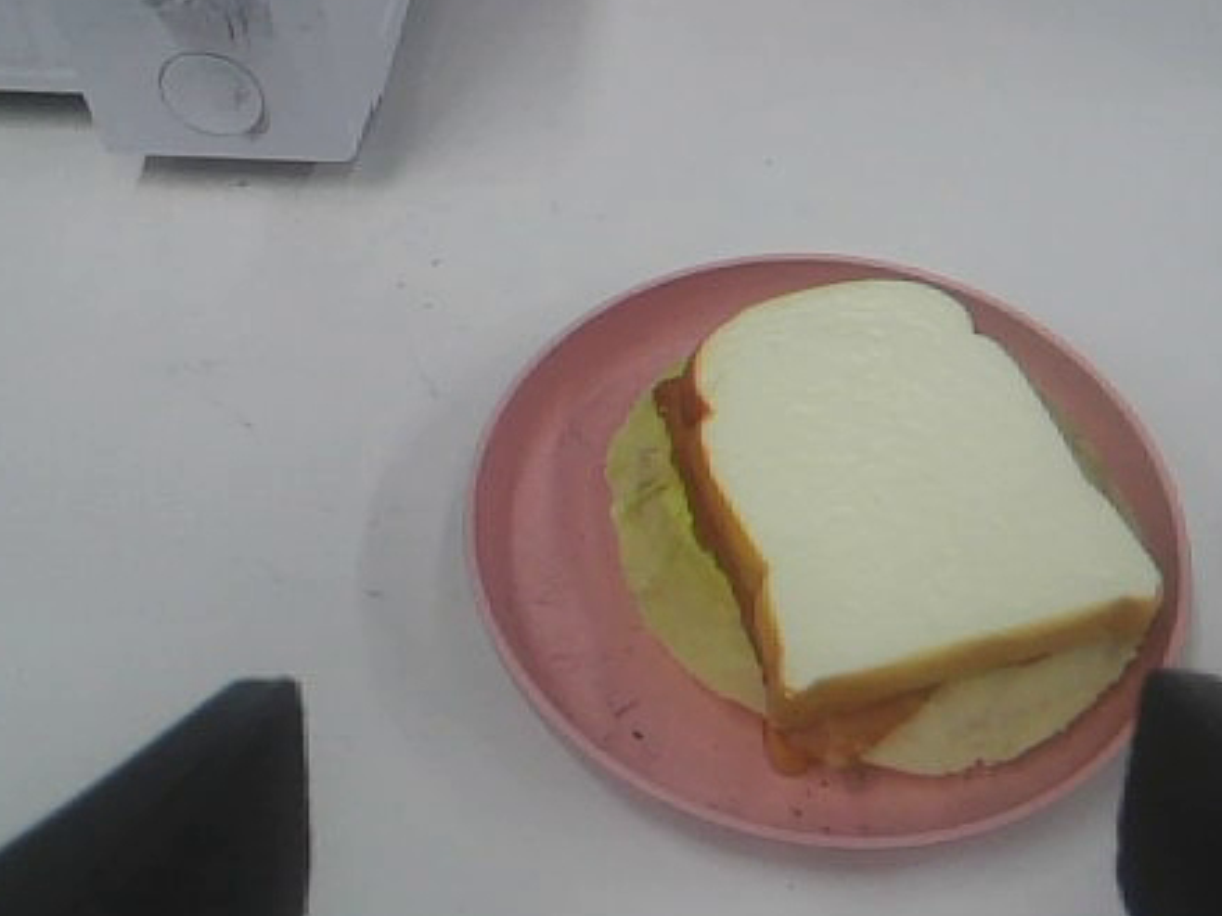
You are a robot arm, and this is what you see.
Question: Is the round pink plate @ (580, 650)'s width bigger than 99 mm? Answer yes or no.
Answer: yes

